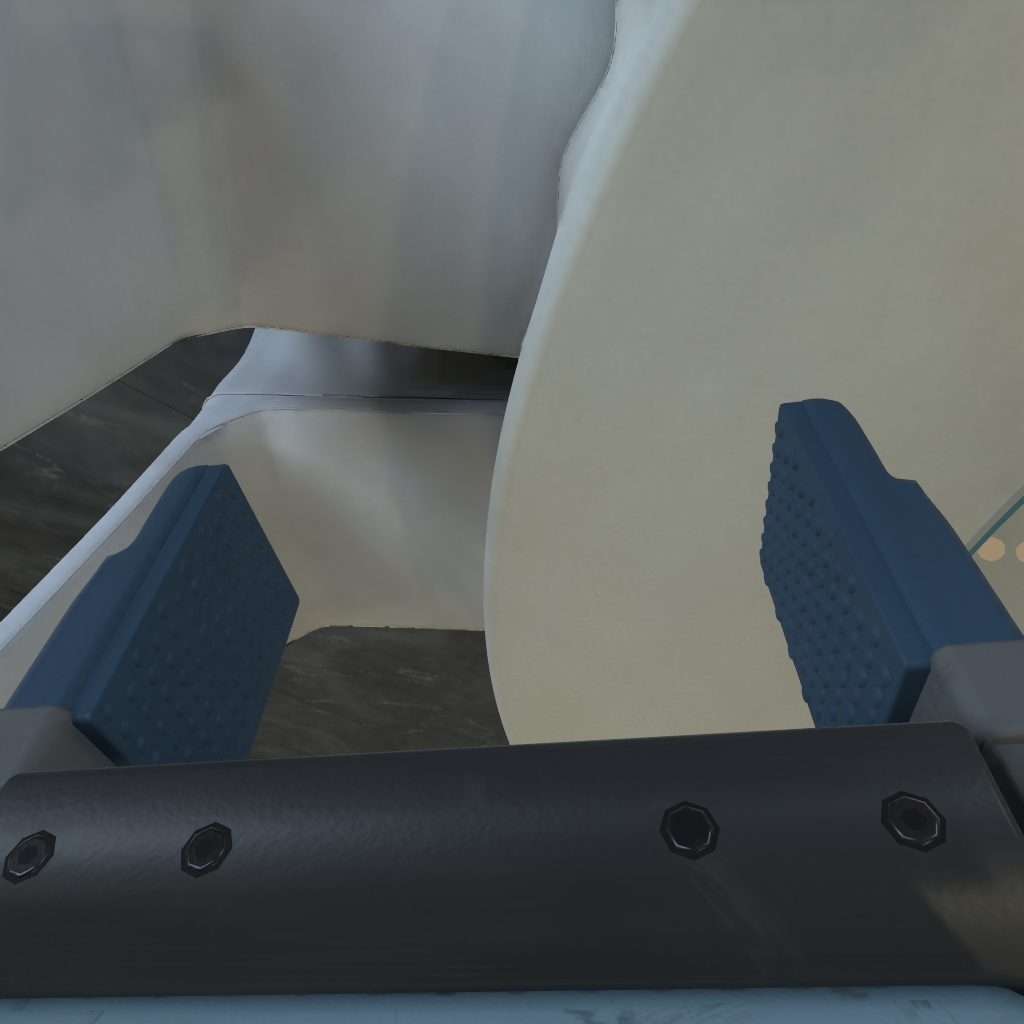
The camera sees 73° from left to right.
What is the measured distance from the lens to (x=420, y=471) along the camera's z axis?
0.87m

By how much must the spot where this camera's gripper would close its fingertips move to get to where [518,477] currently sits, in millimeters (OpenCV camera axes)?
(6, -25, 371)

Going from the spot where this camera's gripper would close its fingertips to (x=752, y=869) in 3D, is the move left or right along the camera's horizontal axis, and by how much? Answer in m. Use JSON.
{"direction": "right", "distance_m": 0.020}

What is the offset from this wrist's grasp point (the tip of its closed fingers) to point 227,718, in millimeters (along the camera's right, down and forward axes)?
(-46, 34, -16)

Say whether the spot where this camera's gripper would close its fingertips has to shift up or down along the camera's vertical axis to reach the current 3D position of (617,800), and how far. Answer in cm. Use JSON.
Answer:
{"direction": "down", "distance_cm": 2.5}

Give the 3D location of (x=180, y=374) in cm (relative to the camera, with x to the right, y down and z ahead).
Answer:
(-63.4, -26.3, 133.0)

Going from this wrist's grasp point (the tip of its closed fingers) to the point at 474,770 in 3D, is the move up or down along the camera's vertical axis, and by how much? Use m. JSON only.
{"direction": "down", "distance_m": 0.024}

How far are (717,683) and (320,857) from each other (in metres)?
0.66

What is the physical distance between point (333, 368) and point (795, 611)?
871 mm

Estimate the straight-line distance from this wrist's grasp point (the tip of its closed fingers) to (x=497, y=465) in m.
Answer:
0.38

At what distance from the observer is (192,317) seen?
709 millimetres

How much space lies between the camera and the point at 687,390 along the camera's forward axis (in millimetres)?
451

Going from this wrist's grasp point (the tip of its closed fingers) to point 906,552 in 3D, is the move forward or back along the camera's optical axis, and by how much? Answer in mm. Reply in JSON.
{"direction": "back", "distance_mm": 47}

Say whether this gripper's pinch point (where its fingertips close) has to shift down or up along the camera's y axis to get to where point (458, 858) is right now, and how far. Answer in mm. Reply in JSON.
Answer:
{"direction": "down", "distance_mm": 29}

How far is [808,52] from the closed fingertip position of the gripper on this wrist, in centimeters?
32.4

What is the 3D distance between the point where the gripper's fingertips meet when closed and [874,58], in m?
0.34

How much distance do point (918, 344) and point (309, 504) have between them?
2.364 ft

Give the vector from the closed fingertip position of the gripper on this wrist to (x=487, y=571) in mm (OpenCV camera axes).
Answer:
(-19, 49, 443)

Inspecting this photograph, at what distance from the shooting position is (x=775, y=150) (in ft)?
1.17

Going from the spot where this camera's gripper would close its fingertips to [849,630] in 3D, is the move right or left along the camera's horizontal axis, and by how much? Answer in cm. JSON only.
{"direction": "right", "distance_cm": 4.4}
